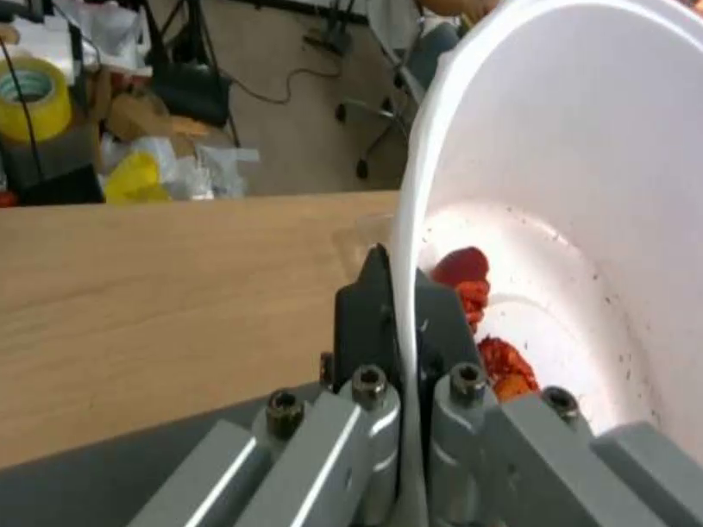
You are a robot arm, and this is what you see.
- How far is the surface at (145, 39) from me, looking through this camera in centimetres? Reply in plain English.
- Maybe 184.7 centimeters.
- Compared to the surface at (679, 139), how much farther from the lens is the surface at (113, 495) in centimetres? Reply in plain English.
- That's about 20.9 centimeters.
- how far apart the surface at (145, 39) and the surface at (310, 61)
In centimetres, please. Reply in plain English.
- I'd say 111.4 centimeters.
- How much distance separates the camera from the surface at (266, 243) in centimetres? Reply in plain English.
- About 65.5 centimeters from the camera.
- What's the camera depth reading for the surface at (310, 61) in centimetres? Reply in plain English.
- 272.7 centimeters or so.
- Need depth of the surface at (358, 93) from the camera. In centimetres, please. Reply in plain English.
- 273.3 centimeters from the camera.
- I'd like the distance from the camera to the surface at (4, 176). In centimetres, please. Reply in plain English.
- I'd estimate 73.8 centimeters.
